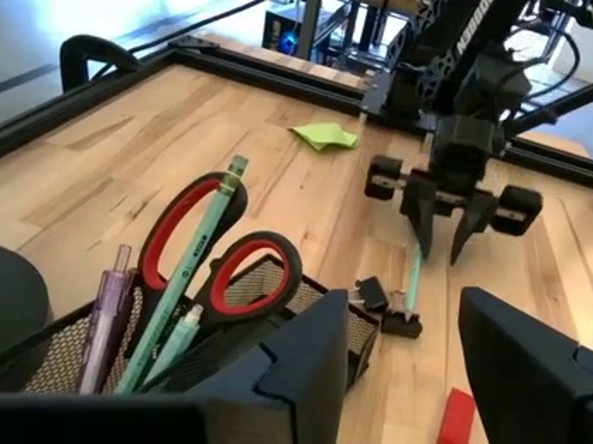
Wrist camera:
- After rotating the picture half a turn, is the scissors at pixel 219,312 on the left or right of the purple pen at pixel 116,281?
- Left
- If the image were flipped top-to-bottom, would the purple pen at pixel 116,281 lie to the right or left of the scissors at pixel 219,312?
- Left
